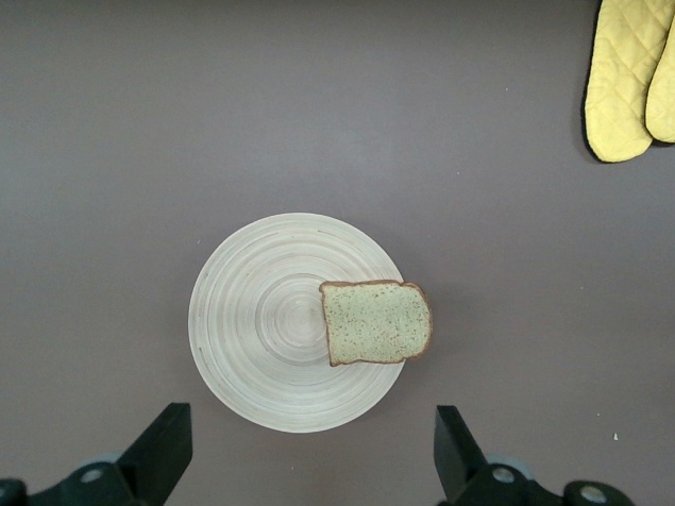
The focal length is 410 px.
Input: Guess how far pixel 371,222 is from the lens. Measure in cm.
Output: ~57.5 cm.
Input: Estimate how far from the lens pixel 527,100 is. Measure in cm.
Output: ~55.8 cm.
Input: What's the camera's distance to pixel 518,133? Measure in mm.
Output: ~563 mm.
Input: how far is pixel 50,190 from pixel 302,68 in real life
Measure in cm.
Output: ~38.5 cm.
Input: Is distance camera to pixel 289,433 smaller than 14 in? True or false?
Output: False.
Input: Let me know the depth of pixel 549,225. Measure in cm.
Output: ~57.3 cm.
